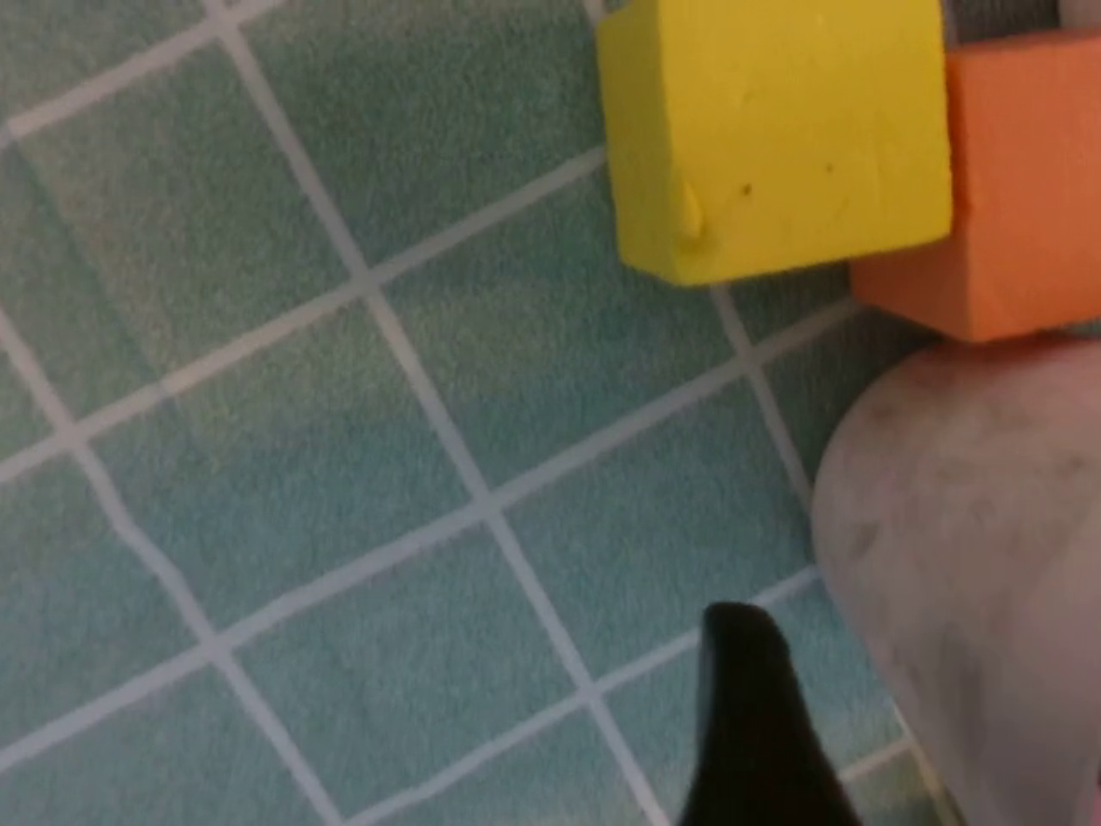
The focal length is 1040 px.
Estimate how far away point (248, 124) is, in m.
0.152
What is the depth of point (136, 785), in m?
0.169
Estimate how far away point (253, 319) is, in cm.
15.7
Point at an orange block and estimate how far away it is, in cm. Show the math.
Pixel: (1017, 188)
Edge pixels: (975, 43), (975, 341)
Size in the image = 341 - 43 = 298 px
Physical size: about 3.7 cm
Depth = focal length * physical size / size in the image = 1040 * 3.7 / 298 = 12.9 cm
